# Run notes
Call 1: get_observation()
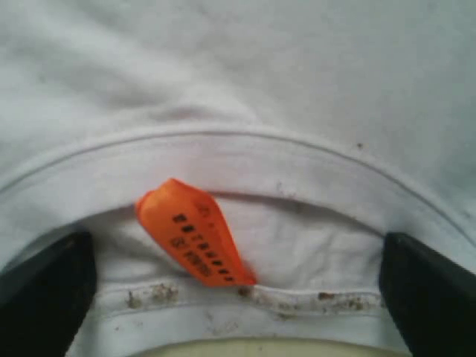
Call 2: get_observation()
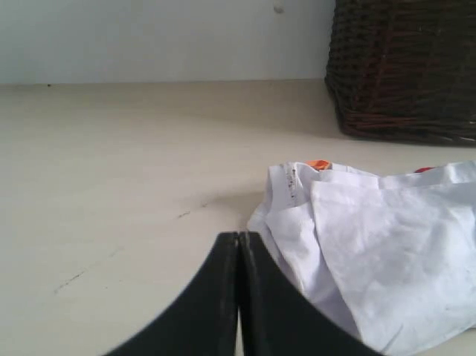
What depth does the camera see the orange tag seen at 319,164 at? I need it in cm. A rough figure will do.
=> 40
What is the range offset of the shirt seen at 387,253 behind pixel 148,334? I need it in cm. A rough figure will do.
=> 25
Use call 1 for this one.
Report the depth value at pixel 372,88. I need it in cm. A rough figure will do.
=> 11
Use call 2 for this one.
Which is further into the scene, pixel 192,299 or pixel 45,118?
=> pixel 45,118
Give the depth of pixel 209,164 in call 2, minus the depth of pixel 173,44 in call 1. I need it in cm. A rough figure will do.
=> 36
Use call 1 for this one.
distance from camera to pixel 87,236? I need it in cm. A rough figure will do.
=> 11
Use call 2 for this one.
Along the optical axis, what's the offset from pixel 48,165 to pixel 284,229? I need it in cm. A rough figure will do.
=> -12
